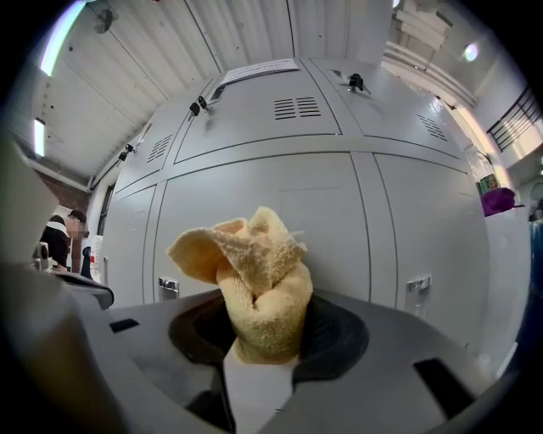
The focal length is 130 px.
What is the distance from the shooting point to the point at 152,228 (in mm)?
152

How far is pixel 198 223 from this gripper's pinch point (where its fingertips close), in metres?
0.096

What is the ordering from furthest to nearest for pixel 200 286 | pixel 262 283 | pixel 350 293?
pixel 200 286
pixel 350 293
pixel 262 283

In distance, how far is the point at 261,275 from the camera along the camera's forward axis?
6.8 cm

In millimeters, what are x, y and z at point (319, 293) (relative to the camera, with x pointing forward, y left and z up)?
(71, -30, -46)

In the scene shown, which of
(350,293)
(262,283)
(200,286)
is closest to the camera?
(262,283)

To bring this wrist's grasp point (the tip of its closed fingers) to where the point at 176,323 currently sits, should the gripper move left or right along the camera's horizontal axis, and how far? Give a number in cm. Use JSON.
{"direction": "left", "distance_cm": 3.3}

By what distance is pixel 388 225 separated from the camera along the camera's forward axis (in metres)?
0.099

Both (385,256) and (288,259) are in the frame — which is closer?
(288,259)

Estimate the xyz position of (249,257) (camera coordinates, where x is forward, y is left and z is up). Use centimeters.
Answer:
(6.9, 1.2, -2.0)

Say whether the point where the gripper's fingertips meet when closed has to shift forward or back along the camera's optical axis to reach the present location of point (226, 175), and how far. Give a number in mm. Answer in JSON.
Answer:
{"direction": "forward", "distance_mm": 39}

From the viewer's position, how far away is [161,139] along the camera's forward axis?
21.7cm

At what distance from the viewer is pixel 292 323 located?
6.1 cm

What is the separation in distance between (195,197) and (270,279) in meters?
0.137

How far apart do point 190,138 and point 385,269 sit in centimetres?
33.0

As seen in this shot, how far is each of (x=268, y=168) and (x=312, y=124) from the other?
9.2 cm

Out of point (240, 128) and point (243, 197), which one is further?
point (240, 128)

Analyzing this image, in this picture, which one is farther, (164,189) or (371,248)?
(164,189)

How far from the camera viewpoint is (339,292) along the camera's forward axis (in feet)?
0.312

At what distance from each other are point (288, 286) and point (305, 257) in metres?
0.045

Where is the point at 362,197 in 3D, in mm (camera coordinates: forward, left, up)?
(111, -91, 23)

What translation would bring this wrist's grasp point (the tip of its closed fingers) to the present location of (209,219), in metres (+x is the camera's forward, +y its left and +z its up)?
(0.028, 0.061, 0.054)

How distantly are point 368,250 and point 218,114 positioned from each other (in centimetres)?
30.5

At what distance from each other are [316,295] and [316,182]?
3.98 inches

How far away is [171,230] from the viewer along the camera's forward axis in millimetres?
142

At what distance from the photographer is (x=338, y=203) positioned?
11.4 centimetres

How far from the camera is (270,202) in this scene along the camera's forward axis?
0.126m
